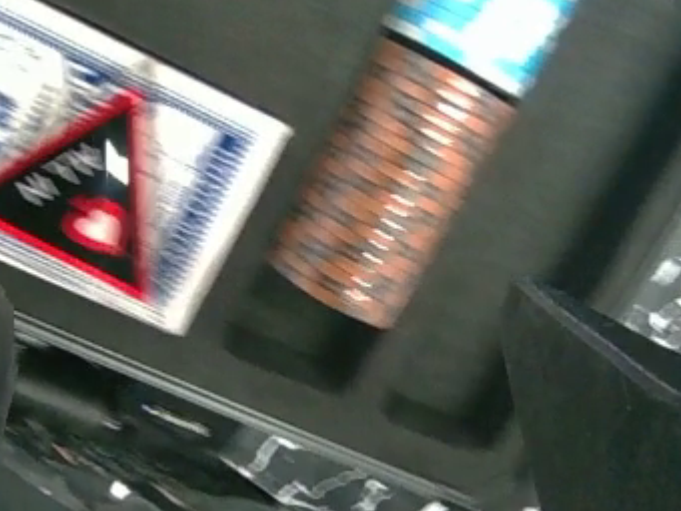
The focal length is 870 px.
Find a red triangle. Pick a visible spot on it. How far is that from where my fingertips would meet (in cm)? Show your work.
Where the fingertips would meet: at (261, 299), depth ≈ 14.9 cm
Red triangle: at (61, 199), depth ≈ 22.1 cm
Ahead = object depth - fingertip depth = 22.1 - 14.9 = 7.2 cm
Right of the fingertips ≈ -5.2 cm
Down from the fingertips ≈ -1.6 cm
Straight-line distance = √(ahead² + right² + down²) = √(7.2² + (-5.2)² + (-1.6)²) = 9.0 cm
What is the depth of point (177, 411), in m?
0.293
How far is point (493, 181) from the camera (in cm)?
23.8
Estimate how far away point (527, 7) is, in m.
0.212
